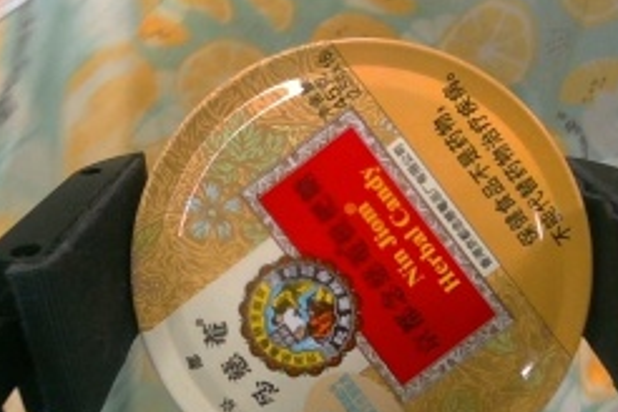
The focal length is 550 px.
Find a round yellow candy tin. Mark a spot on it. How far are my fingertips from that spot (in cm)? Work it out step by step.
Where the fingertips would meet: at (338, 217), depth: about 10.8 cm
Round yellow candy tin: at (363, 244), depth: about 7.5 cm
Ahead = object depth - fingertip depth = 7.5 - 10.8 = -3.3 cm
Right of the fingertips: about 0.2 cm
Down from the fingertips: about 0.5 cm
Total distance = sqrt(ahead^2 + right^2 + down^2) = sqrt((-3.3)^2 + 0.2^2 + 0.5^2) = 3.3 cm
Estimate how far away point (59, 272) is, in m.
0.065
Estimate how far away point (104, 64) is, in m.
0.262
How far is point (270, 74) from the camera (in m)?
0.075
